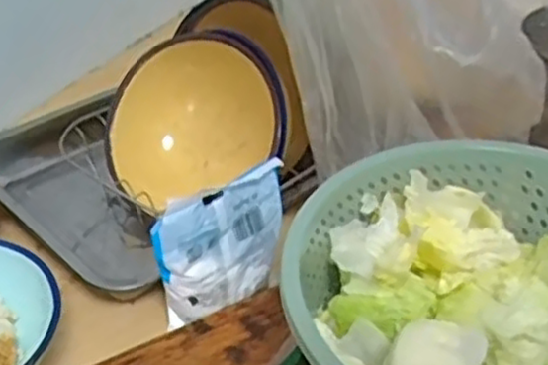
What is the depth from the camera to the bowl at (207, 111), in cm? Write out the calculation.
Opposite edges: (191, 33), (191, 196)
True span across the view: about 16.0 cm
Span in the image = 196 - 33 = 163 px
Focal length: about 730 px
Depth = focal length * true span / span in the image = 730 * 16.0 / 163 = 71.7 cm
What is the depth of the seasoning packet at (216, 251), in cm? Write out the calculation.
Opposite edges: (277, 159), (177, 325)
True span across the view: about 15.6 cm
Span in the image = sqrt((277 - 177)^2 + (325 - 159)^2) = 194 px
Depth = focal length * true span / span in the image = 730 * 15.6 / 194 = 58.7 cm
